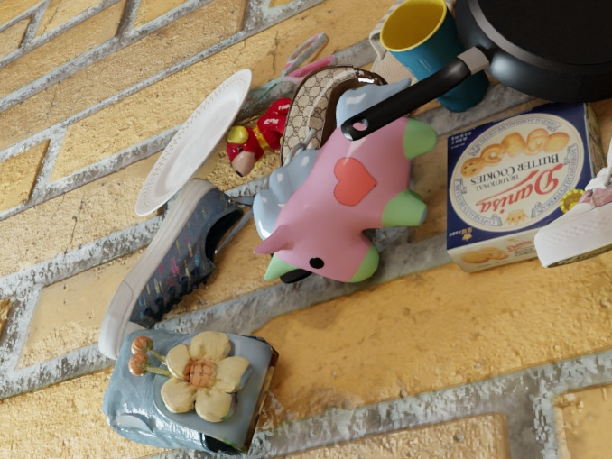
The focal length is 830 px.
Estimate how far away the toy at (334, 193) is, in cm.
82.7
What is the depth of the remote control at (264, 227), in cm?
94.3
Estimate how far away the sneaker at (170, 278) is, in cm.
98.0
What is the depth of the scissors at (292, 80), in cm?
111.0
